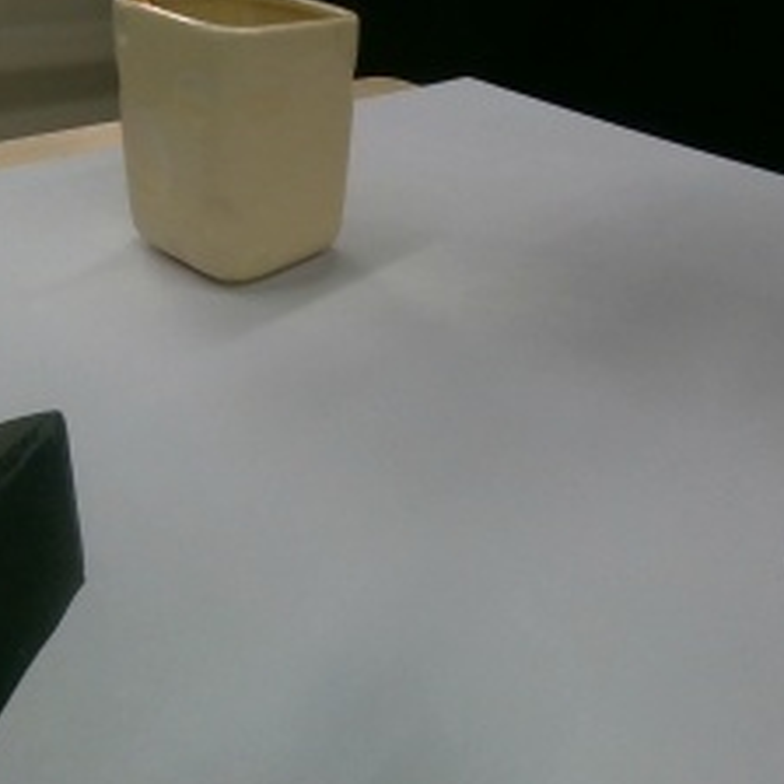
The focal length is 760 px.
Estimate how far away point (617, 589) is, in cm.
22.4
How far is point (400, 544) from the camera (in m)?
0.230
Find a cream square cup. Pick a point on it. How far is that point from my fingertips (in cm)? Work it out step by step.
Where the fingertips would meet: at (426, 439), depth ≈ 11.4 cm
Cream square cup: at (232, 54), depth ≈ 28.2 cm
Ahead = object depth − fingertip depth = 28.2 − 11.4 = 16.8 cm
Right of the fingertips ≈ -5.8 cm
Down from the fingertips ≈ -13.2 cm
Total distance = √(ahead² + right² + down²) = √(16.8² + (-5.8)² + (-13.2)²) = 22.1 cm
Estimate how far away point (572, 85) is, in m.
1.029
